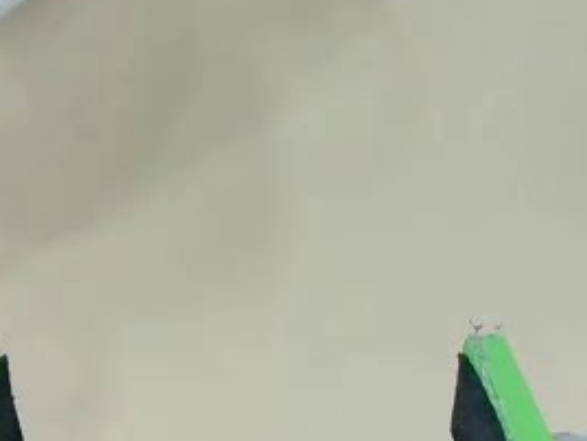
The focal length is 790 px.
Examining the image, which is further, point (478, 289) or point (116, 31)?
point (478, 289)

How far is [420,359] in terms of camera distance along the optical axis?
39.2 cm

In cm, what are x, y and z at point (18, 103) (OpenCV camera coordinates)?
(-13.3, -5.6, 36.6)

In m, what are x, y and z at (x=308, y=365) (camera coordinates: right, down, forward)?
(0.008, 0.072, 0.390)

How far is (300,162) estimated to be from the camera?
37.5 cm

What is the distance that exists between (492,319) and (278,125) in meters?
0.14

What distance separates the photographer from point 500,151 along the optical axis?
0.38 metres

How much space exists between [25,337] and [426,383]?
204 millimetres

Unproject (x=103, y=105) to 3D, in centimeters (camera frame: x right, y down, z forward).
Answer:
(-9.0, -5.4, 36.7)

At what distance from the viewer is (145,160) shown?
372 mm

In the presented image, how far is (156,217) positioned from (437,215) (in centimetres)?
13.6

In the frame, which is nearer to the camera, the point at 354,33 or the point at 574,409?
the point at 354,33

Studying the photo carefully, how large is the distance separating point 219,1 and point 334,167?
96 mm

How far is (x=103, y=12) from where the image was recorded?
361mm

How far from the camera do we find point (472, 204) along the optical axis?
38.1 centimetres

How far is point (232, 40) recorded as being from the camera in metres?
0.36

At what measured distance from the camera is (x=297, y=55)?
0.37m

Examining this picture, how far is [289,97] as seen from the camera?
37.0 cm

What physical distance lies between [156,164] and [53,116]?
0.06 metres

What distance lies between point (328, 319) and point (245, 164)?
0.09 meters
